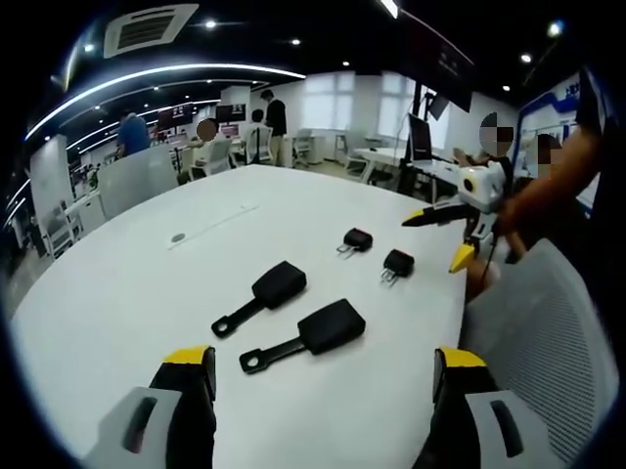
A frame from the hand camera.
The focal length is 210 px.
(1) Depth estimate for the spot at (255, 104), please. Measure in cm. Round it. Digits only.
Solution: 485
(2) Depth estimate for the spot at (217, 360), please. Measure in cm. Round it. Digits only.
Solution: 20
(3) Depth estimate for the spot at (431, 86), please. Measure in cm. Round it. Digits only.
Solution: 57
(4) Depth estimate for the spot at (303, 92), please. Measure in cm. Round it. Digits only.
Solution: 419
